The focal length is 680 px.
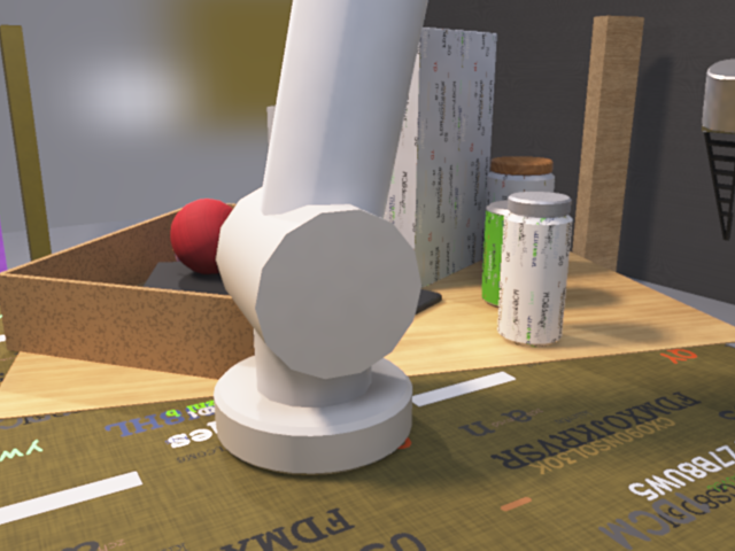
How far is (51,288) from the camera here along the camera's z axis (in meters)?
0.60

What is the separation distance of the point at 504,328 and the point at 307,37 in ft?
1.17

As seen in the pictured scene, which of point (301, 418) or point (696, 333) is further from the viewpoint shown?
point (696, 333)

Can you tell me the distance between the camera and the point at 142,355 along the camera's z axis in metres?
0.59

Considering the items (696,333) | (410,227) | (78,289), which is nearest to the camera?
(78,289)

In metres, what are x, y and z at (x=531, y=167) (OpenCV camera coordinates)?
(0.195, -0.130, 0.826)

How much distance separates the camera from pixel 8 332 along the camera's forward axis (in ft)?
2.07

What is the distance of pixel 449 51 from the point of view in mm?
787

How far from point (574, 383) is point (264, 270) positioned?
31.3cm

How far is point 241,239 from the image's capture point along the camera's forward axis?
17.81 inches

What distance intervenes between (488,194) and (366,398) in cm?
46.1

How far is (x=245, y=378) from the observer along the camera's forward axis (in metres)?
0.50

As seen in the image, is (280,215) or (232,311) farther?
(232,311)

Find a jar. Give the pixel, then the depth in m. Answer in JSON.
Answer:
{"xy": [534, 268], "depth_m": 0.627}

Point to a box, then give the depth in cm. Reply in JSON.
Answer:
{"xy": [446, 152], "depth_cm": 82.0}

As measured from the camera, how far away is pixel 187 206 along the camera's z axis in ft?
2.35

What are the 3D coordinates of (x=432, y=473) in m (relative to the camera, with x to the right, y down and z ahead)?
(0.042, 0.130, 0.451)

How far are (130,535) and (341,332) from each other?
0.17 meters

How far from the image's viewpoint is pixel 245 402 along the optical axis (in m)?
0.47
